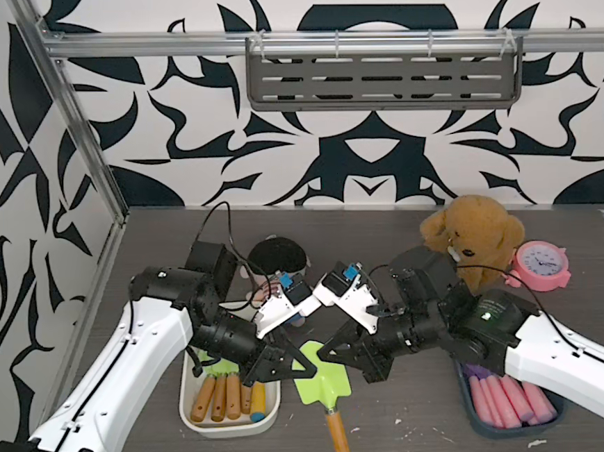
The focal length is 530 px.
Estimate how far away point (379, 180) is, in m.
1.216
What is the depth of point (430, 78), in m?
1.028
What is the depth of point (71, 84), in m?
1.018
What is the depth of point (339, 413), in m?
0.747
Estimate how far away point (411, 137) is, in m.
1.149
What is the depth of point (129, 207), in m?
1.264
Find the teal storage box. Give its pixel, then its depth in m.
(529, 430), 0.873 m
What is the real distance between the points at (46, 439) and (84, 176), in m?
0.841
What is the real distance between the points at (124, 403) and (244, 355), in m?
0.212
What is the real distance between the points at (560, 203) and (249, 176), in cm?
73.9
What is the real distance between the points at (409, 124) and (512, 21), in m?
0.276
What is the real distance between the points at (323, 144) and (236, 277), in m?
0.520
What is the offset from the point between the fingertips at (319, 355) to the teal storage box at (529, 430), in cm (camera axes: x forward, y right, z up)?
15.5, 33.9, -15.1
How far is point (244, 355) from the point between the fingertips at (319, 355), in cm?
10.6
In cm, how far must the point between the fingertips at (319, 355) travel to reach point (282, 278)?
12.5
